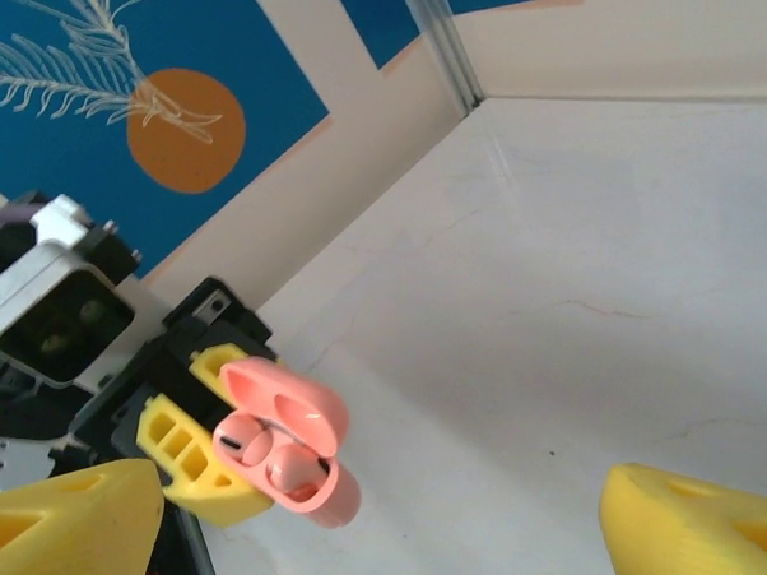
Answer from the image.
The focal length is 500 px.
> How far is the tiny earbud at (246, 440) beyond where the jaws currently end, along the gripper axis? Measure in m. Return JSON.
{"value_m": 0.066}
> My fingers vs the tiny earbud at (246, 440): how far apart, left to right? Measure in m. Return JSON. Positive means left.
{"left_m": 0.046}
